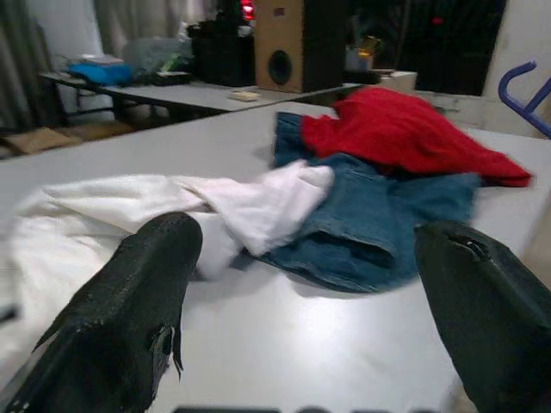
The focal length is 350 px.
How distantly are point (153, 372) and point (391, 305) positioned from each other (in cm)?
23.7

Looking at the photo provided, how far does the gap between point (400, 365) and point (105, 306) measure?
0.217 m

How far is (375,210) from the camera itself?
1.196 ft

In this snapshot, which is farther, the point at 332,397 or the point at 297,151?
the point at 297,151

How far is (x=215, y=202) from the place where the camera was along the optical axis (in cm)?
30.9

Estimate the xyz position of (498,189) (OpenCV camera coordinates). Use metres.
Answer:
(0.302, -0.027, 0.483)

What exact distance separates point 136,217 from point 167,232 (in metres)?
0.190

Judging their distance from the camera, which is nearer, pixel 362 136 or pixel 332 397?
pixel 332 397

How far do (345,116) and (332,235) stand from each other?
9.42 inches

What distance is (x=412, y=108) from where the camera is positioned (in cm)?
48.1

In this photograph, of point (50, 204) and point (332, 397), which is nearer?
point (332, 397)

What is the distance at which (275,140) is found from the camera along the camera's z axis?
54.4 cm

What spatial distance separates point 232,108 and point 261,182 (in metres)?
0.664

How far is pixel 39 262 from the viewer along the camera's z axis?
0.228 m

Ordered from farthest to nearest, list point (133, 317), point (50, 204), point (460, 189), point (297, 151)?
1. point (297, 151)
2. point (460, 189)
3. point (50, 204)
4. point (133, 317)

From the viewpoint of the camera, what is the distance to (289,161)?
525 millimetres

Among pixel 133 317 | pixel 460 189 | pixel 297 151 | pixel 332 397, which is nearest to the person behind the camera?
pixel 133 317

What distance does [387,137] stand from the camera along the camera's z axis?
44.8 centimetres

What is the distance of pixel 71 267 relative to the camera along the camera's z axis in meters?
0.230

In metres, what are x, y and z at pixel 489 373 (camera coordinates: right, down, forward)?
(0.041, 0.032, 0.069)

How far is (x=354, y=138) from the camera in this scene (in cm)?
45.6

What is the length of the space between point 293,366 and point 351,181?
0.230 metres

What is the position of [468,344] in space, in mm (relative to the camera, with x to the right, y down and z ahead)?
(41, 29, 75)
